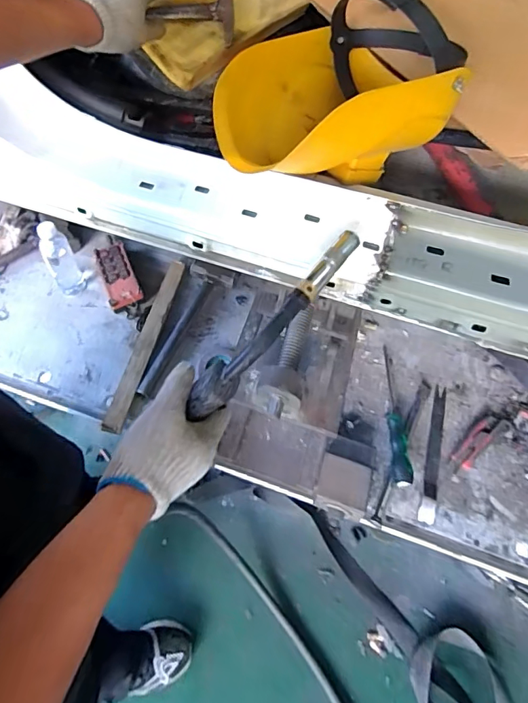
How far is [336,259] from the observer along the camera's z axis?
19.83 inches

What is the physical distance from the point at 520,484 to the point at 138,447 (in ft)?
2.357

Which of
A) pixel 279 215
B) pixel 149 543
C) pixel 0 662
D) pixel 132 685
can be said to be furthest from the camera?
pixel 149 543

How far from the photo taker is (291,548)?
1.353 meters

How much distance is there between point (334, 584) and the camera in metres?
1.330

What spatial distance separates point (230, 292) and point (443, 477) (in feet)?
1.736

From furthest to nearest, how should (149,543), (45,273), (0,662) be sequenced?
(149,543)
(45,273)
(0,662)

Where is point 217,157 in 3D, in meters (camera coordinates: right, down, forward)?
(-0.062, -0.259, 0.561)

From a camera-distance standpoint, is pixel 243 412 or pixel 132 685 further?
pixel 132 685

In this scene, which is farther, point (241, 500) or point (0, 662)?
point (241, 500)

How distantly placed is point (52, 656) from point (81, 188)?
478 mm

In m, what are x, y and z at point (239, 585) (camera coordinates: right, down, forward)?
(-0.062, 0.500, 1.302)

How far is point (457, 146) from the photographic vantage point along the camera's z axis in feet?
2.295

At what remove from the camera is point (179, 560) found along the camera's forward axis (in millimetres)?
1340

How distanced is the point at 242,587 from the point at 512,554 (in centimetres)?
65.5

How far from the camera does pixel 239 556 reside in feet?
4.345

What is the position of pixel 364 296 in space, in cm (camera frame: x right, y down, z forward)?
(12.8, -8.3, 60.2)

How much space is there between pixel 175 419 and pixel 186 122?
17.53 inches

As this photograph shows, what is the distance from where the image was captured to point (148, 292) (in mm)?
1042

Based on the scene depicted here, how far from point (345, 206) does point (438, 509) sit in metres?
0.568

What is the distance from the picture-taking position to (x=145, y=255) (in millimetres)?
1074

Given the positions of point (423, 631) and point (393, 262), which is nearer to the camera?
point (393, 262)

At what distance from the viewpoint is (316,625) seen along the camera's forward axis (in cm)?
130.3
